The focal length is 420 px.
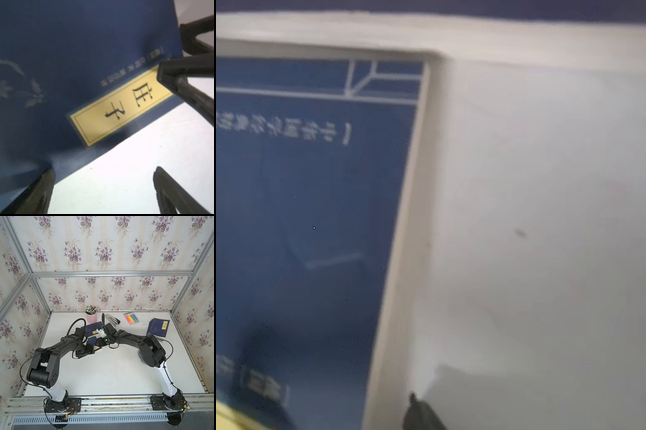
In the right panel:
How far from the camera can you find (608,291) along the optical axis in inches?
3.73

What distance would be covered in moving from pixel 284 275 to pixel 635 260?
72 mm

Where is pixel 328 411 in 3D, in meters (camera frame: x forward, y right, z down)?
(0.097, -0.024, 0.043)

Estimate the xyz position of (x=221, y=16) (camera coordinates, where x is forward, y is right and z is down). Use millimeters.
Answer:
(104, -58, -53)

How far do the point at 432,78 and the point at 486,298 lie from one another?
0.047 metres

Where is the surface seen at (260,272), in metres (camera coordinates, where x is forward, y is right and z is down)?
(0.101, -0.043, 0.014)

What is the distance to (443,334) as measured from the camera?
0.322ft

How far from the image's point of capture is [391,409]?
0.325 ft

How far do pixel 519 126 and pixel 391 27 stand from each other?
0.113 feet

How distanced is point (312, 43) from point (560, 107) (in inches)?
2.38

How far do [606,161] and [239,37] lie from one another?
0.317ft

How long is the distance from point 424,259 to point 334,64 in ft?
0.161

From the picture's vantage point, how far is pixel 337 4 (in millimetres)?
97

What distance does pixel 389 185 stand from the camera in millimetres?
97

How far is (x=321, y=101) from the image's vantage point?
3.96 inches

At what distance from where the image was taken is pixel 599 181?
9.5cm

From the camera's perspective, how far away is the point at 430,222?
0.325 ft

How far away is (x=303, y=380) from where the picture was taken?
9.8 cm
